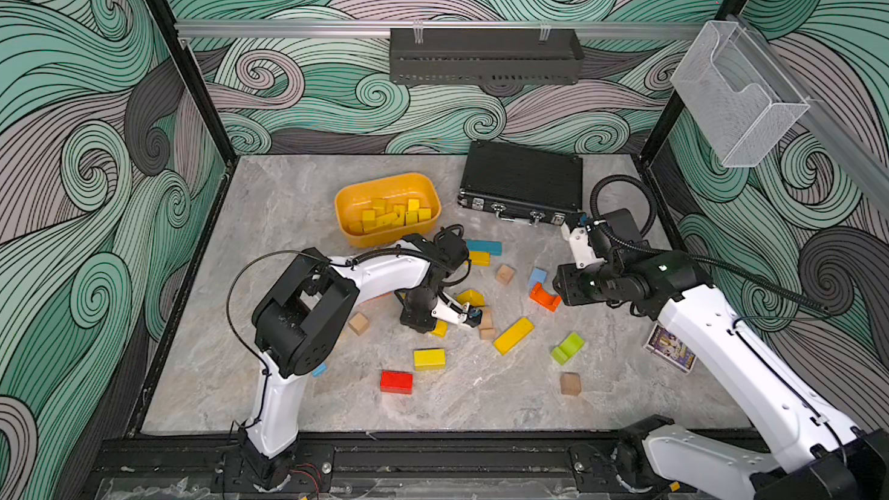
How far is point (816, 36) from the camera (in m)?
0.754
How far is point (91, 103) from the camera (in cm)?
75.8
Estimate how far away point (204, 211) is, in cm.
114.3
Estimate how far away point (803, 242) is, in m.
0.786
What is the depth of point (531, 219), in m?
1.063
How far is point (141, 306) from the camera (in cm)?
89.1
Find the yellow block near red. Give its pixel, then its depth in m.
(423, 360), 0.848 m
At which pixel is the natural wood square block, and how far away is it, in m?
(504, 274), 0.973 m
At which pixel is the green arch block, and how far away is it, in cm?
(566, 350), 86.7 cm
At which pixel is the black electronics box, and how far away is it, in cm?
(493, 172), 115.3 cm
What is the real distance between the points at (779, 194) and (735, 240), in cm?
14.9
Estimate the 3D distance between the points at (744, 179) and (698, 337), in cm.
59.7
